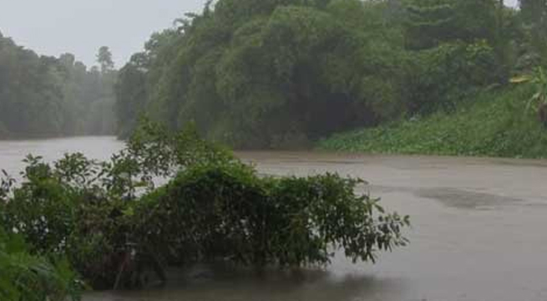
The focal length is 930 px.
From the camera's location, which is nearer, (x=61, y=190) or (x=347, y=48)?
(x=61, y=190)

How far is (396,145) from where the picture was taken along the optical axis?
30804 mm

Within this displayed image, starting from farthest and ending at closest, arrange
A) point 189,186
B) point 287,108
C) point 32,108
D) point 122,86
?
1. point 32,108
2. point 122,86
3. point 287,108
4. point 189,186

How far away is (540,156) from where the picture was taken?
2493 centimetres

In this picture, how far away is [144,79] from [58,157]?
94.4 feet

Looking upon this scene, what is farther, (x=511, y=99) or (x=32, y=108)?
(x=32, y=108)

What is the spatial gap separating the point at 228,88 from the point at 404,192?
1983 cm

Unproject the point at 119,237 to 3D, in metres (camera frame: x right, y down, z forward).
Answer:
(-1.21, 0.68, 7.25)

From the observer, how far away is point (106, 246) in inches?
281

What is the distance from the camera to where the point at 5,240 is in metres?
5.07

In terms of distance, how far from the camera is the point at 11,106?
72.9 m

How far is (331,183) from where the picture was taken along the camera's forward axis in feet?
24.6

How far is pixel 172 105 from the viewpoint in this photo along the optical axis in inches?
1559

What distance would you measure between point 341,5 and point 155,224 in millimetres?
28887

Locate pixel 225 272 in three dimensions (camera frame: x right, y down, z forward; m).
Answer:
(-0.41, 1.04, 7.89)

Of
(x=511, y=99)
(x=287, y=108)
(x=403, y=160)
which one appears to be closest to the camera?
(x=403, y=160)

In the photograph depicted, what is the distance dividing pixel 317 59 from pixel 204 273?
26.7 m

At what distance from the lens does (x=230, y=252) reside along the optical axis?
7.85 metres

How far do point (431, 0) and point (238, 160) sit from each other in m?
29.1

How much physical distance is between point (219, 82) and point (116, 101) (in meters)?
30.9

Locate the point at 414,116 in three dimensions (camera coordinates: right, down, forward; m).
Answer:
(5.12, -1.23, 33.79)

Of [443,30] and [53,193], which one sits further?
[443,30]

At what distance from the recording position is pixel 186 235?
758 centimetres
